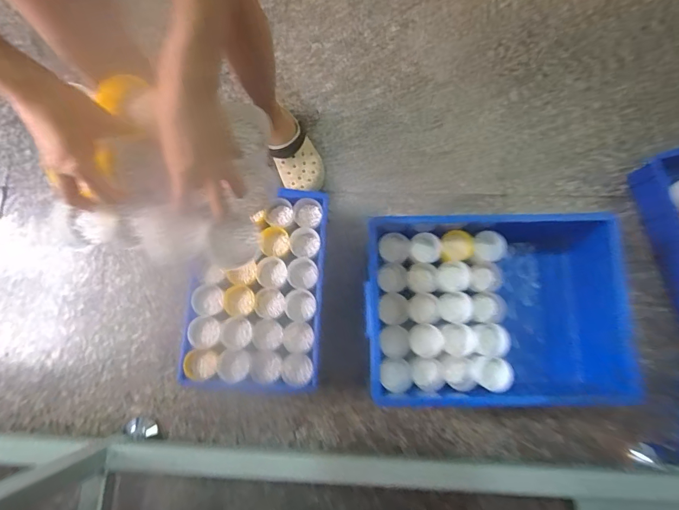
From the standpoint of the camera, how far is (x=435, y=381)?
0.786 m

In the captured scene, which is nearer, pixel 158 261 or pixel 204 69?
pixel 204 69

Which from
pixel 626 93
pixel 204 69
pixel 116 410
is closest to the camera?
pixel 204 69

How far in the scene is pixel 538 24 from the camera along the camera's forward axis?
101.4cm

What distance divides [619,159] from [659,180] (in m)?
0.113

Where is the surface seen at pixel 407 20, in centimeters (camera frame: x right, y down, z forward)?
(16.9, -58.7, 102.7)

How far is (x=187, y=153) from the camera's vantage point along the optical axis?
38.6 centimetres

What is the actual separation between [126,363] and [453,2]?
3.790 feet

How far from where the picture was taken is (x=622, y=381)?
0.781 meters

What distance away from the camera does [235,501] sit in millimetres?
824

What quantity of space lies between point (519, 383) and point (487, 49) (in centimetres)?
79.5

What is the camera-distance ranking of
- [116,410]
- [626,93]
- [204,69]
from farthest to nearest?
[626,93], [116,410], [204,69]

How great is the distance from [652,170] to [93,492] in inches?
48.49

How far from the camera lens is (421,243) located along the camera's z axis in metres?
0.828

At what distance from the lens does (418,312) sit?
82.6 cm

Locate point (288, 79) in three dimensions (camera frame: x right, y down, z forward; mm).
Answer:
(-126, -431, 1004)

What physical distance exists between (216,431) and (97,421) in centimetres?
25.9

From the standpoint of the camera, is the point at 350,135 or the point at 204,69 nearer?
the point at 204,69

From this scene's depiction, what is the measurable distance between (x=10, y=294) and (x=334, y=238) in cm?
74.2

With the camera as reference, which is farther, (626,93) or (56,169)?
(626,93)

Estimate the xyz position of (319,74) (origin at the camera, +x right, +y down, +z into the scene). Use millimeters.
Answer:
(-50, -447, 1012)

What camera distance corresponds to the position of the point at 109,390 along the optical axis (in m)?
0.880

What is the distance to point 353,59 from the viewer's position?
3.332ft
